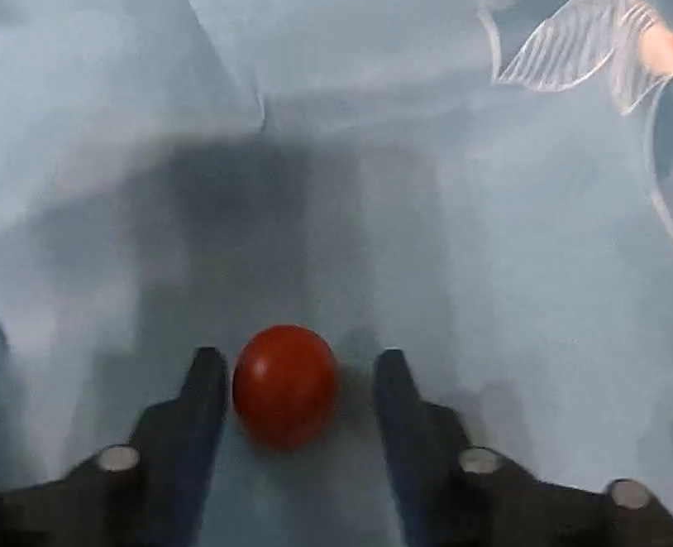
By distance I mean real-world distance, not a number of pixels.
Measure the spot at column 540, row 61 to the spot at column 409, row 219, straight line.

80 mm

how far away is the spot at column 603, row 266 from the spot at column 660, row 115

71 mm

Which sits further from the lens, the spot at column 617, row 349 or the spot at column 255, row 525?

the spot at column 617, row 349

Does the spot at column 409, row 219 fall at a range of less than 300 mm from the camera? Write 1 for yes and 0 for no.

1

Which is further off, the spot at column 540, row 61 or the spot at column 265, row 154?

the spot at column 540, row 61

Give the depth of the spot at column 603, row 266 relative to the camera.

153 mm

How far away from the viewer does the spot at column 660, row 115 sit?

164 mm

